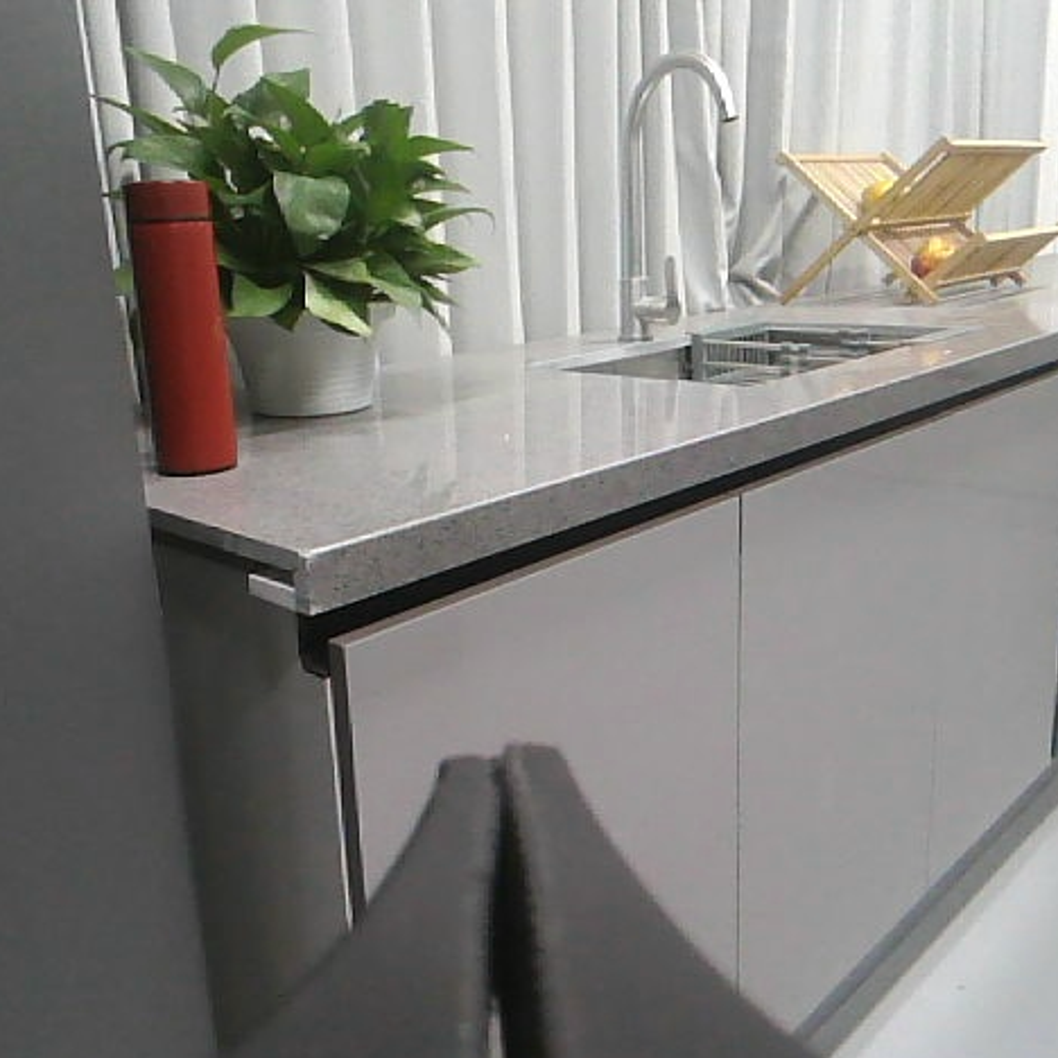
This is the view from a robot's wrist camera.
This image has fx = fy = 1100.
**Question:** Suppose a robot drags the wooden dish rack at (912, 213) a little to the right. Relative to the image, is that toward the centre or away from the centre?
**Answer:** Away from the centre.

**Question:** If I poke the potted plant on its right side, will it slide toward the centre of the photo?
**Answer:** No.

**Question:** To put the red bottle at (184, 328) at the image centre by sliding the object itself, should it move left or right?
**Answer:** Right.

